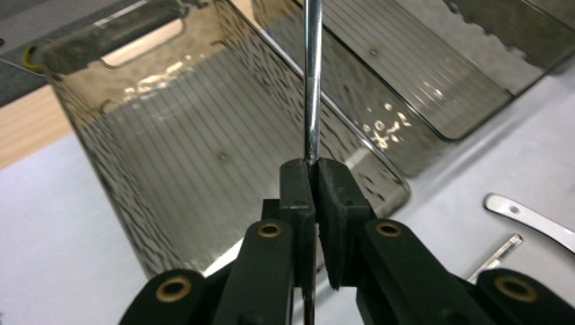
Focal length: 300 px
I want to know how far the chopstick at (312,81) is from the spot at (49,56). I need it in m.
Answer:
around 0.262 m
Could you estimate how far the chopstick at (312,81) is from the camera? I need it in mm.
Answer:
around 85 mm
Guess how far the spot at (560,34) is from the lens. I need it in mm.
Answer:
around 233 mm
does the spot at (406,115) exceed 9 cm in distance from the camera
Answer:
yes
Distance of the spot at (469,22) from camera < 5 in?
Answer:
no
